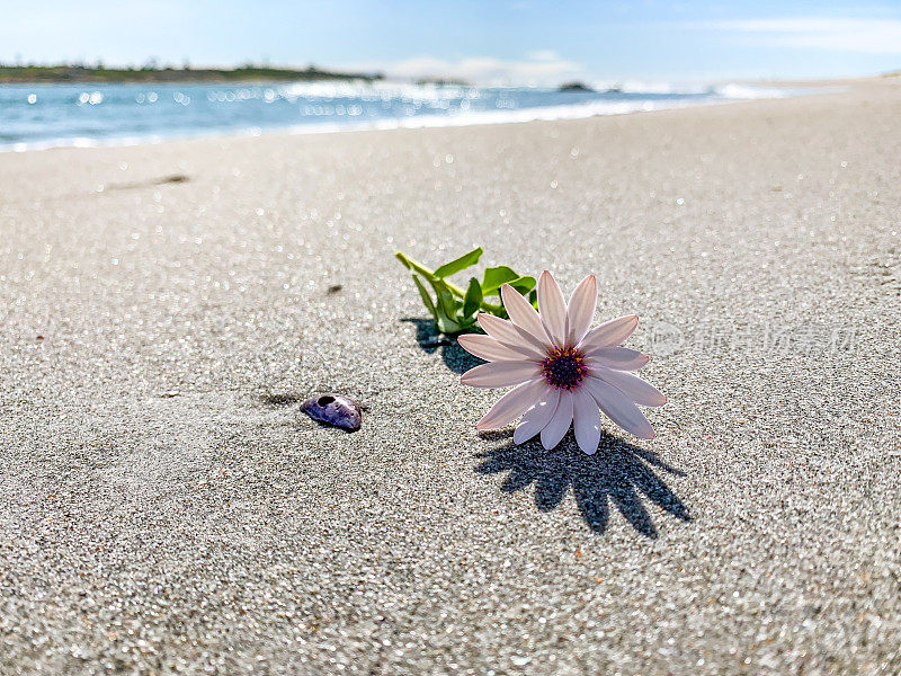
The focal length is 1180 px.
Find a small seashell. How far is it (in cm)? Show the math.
Pixel: (333, 410)
Opposite edges: (303, 402), (362, 418)
Span in the image = √((362 − 303)² + (418 − 402)²) = 61 px
Actual span ≈ 1.8 cm
Depth = focal length × actual span ÷ span in the image = 1180 × 1.8 ÷ 61 = 34.8 cm
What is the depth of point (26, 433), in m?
0.35
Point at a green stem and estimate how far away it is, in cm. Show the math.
Pixel: (445, 282)
Opposite edges: (394, 254), (497, 312)
Span in the image = √((497 − 394)² + (312 − 254)²) = 118 px
Actual span ≈ 4.1 cm
Depth = focal length × actual span ÷ span in the image = 1180 × 4.1 ÷ 118 = 41.0 cm
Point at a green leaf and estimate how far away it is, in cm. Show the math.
Pixel: (446, 308)
Opposite edges: (438, 279), (452, 332)
Span in the image = √((452 − 438)² + (332 − 279)²) = 55 px
Actual span ≈ 1.8 cm
Depth = focal length × actual span ÷ span in the image = 1180 × 1.8 ÷ 55 = 38.6 cm
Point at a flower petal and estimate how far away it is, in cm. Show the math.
Pixel: (488, 348)
Opposite edges: (457, 338), (522, 359)
Span in the image = √((522 − 457)² + (359 − 338)²) = 68 px
Actual span ≈ 1.9 cm
Depth = focal length × actual span ÷ span in the image = 1180 × 1.9 ÷ 68 = 33.0 cm
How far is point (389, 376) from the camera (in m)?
0.38
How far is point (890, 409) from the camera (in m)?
0.33
